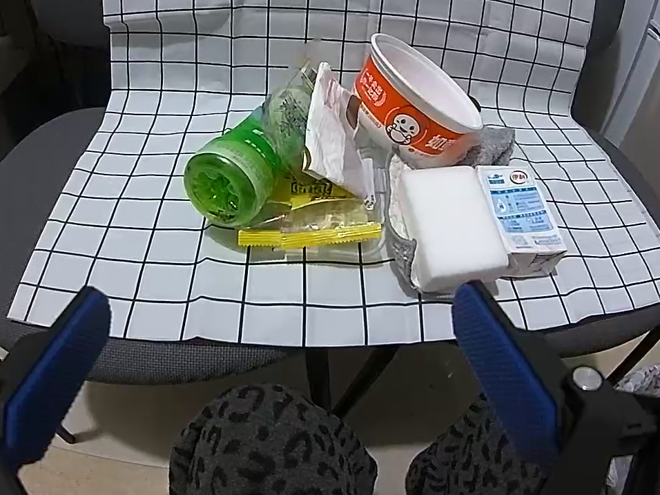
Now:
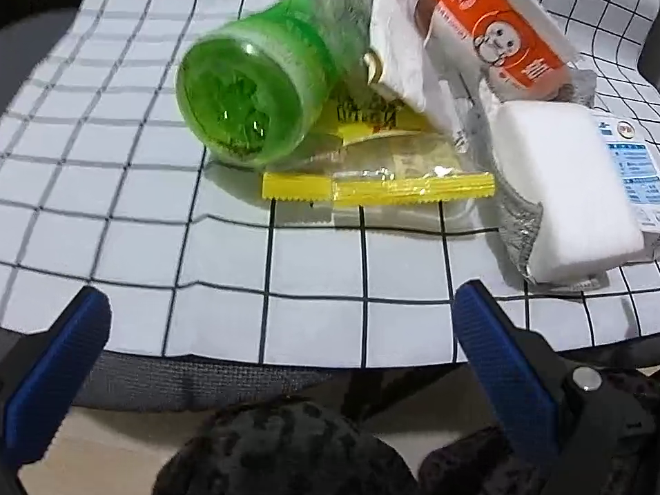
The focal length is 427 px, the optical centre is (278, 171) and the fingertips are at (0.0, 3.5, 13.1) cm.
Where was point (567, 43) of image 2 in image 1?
[481, 111]
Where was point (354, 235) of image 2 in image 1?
[299, 266]
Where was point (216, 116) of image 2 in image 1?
[209, 197]
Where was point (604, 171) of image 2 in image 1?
[479, 212]
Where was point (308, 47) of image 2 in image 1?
[259, 154]
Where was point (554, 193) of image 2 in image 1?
[429, 232]
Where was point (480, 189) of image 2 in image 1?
[377, 233]
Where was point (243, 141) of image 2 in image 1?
[225, 211]
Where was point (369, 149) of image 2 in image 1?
[310, 211]
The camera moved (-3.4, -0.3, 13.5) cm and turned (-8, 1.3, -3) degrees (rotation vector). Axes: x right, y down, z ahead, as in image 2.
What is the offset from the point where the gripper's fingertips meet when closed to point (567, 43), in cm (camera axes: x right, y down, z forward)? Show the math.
Same point in image 1: (481, 111)
Lens distortion: too large to triangulate
Depth by eye ≈ 23.3 cm
Right of the camera ≈ 19.7 cm
Down from the camera ≈ -8.8 cm
Offset = (right, down, depth) - fingertips = (19.7, -8.8, 23.3) - (0.0, 3.5, 13.1) = (19.7, -12.3, 10.2) cm
Between the fingers? no
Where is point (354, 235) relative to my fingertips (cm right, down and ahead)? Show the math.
Same point in image 1: (299, 266)
Lens distortion: small
Corrected for the turn = (299, 266) rotated by (8, -1.3, 3) degrees = (286, 206)
Shift in x = 286 - 354 = -68 px
Pixels from centre = 286 - 278 = 8 px
Depth = (focal length * move right - pixels from centre * move ahead) / shift = (427 * (-3.4) - 8 * 13.5) / (-68) = (-1451.8 - 108) / (-68) = -1559.8 / (-68) = 22.9 cm
Right of the camera = (x - centre x) * depth / focal length = (354 - 278) * 22.9 / 427 = 4.1 cm
Down from the camera = (y - centre y) * depth / focal length = (235 - 171) * 22.9 / 427 = 3.4 cm
Offset = (right, down, depth) - fingertips = (4.1, 3.4, 22.9) - (0.0, 3.5, 13.1) = (4.1, -0.1, 9.8) cm
Between the fingers? no
